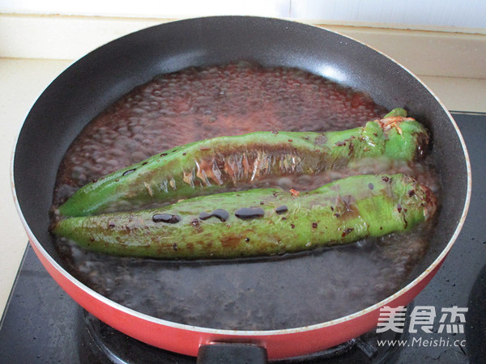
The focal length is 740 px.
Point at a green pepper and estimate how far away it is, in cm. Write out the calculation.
Position in the image: (260, 219)
Edges: (59, 235), (435, 203)
Apparent size = √((435 - 59)² + (235 - 203)²) = 377 px
Real size ≈ 20.9 cm
Distance from the camera = focal length × real size / apparent size = 740 × 20.9 / 377 = 41.0 cm
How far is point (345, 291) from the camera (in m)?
0.399
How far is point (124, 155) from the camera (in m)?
0.458
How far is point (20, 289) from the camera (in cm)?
45.9
